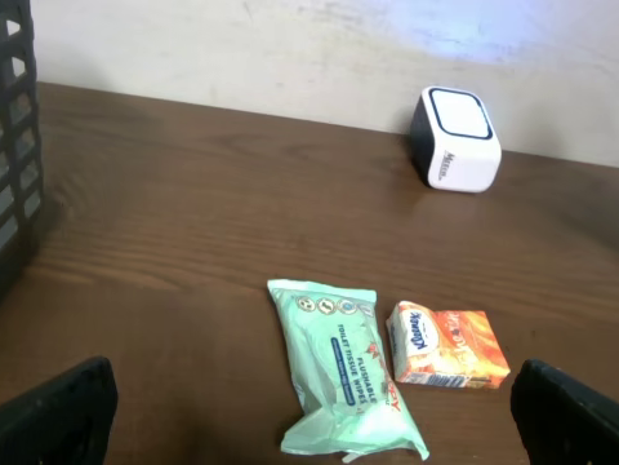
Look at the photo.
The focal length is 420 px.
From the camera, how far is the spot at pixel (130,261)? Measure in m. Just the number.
0.328

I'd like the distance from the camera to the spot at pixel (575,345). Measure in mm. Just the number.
343

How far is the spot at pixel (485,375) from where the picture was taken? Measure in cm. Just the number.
27.7

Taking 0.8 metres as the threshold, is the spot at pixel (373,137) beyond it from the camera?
No.

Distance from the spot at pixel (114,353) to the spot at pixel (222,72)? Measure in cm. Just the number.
41.3

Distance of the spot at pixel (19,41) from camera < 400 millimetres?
Yes.

